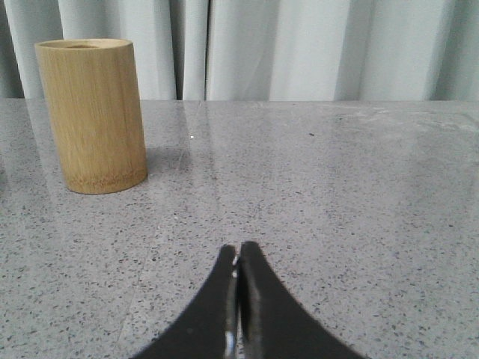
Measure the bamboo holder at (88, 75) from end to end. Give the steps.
Actual size ≈ 14.5 cm
Opposite edges: (83, 40), (101, 193)
Apparent size = √((101 − 83)² + (193 − 40)²) = 154 px
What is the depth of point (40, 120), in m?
0.544
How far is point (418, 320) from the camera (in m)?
0.210
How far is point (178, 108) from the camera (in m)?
0.613
